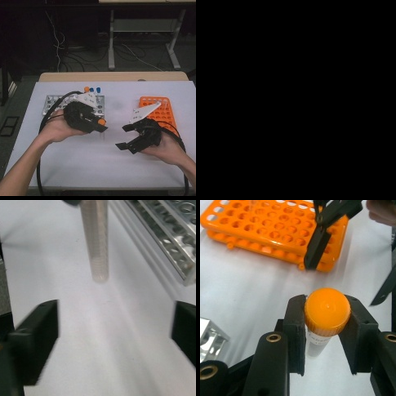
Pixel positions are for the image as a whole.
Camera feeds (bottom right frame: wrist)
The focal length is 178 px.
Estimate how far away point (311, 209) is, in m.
0.335
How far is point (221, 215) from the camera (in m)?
0.300
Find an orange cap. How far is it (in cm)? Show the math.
Position in the image: (327, 310)
Endpoints: (327, 287), (327, 335)
Size in pixels = 335 - 287 = 48 px
True size ≈ 2.5 cm
Distance = focal length · true size / size in pixels = 178 · 2.5 / 48 = 9.3 cm
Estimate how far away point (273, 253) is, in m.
0.310
